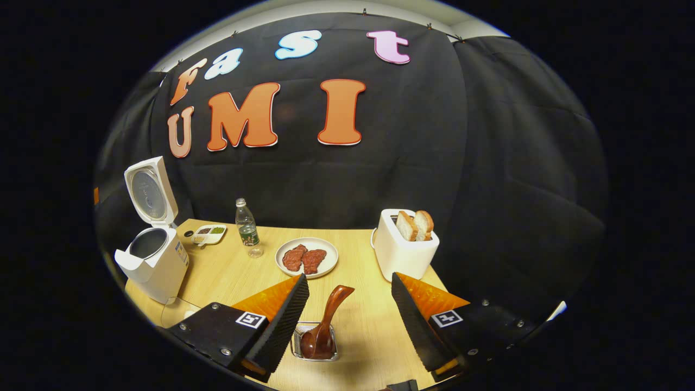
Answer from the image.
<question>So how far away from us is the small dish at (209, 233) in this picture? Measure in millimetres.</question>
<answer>Approximately 581 millimetres.</answer>
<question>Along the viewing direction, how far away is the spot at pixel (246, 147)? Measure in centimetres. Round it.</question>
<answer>60 centimetres, roughly.</answer>
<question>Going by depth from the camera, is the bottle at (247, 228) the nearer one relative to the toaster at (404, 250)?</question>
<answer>no</answer>
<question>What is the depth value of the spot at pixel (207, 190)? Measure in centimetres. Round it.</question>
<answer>64 centimetres or so.</answer>
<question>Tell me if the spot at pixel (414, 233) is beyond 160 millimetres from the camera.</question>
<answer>yes</answer>
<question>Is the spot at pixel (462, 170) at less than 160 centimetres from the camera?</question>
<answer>yes</answer>
